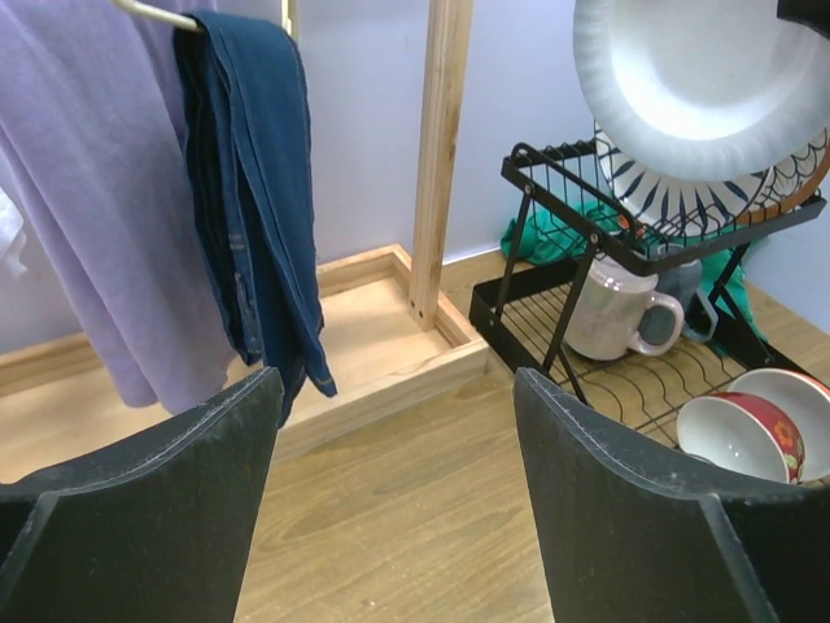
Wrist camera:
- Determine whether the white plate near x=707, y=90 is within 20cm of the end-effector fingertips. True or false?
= false
